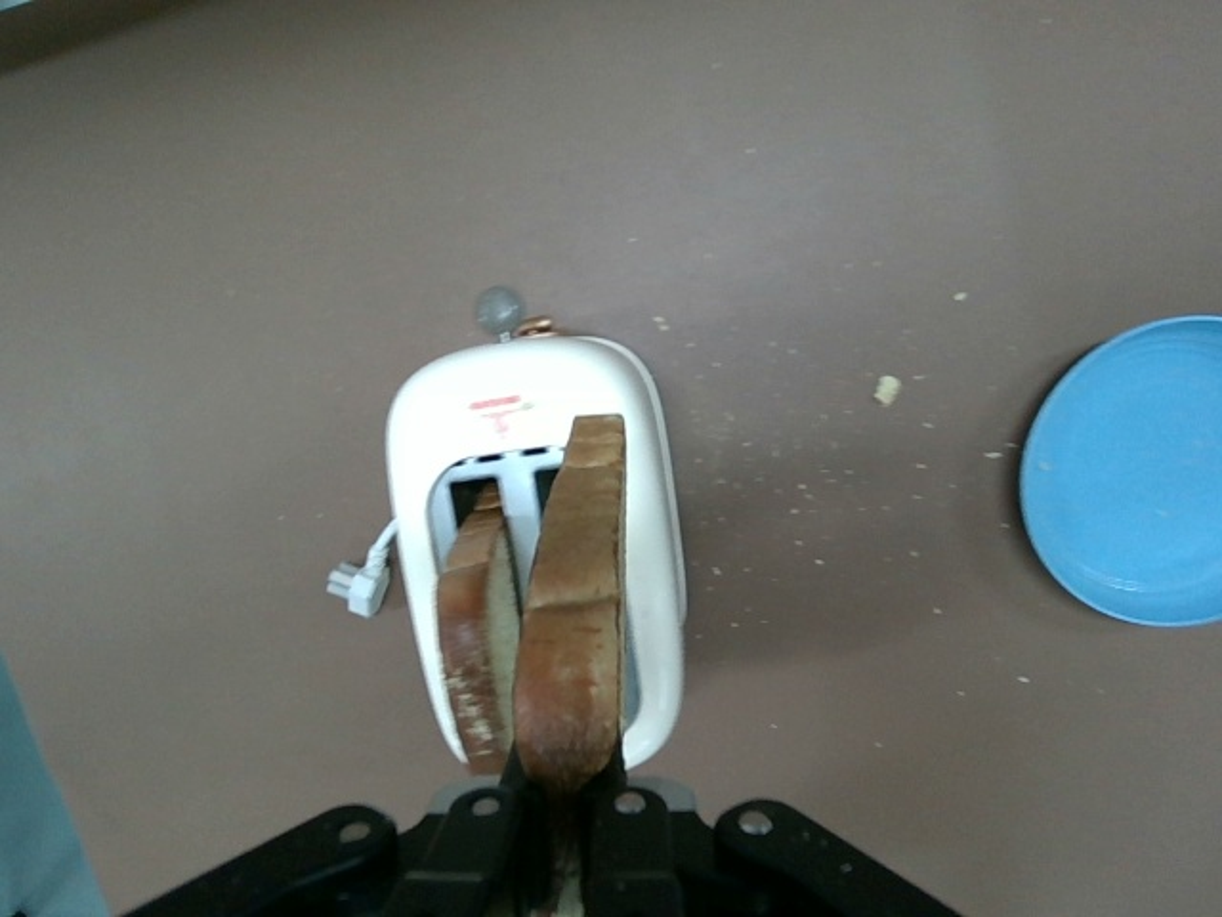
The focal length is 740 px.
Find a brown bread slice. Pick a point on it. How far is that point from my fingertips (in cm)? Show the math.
Where the fingertips would meet: at (571, 745), depth: about 16.4 cm
Brown bread slice: at (571, 591), depth: about 13.1 cm
Forward = object depth - fingertip depth = 13.1 - 16.4 = -3.3 cm
Right of the fingertips: about 0.2 cm
Down from the fingertips: about -4.0 cm
Straight-line distance = sqrt(forward^2 + right^2 + down^2) = sqrt((-3.3)^2 + 0.2^2 + (-4.0)^2) = 5.2 cm
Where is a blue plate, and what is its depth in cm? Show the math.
Pixel: (1135, 469)
Opposite edges: (1120, 335), (1120, 619)
Size in pixels = 619 - 335 = 284 px
Physical size: about 18.4 cm
Depth = focal length * physical size / size in pixels = 740 * 18.4 / 284 = 47.9 cm
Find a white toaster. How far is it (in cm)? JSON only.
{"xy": [646, 447], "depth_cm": 35.1}
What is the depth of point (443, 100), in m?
0.476
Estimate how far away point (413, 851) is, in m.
0.111
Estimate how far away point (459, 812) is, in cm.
11.5
